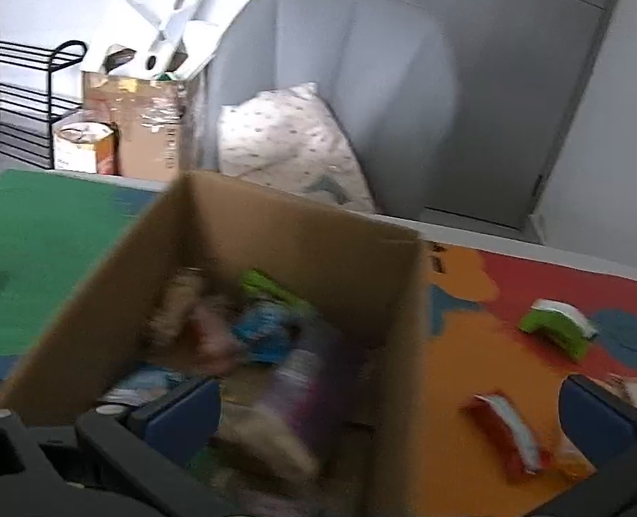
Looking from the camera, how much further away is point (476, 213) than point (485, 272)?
roughly 1.692 m
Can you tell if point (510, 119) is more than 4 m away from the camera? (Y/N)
N
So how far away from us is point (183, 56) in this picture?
roughly 1.762 m
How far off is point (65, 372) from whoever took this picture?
roughly 0.207 m
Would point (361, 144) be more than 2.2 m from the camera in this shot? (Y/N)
N
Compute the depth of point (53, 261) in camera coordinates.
roughly 0.383 m
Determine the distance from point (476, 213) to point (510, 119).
roughly 0.452 m
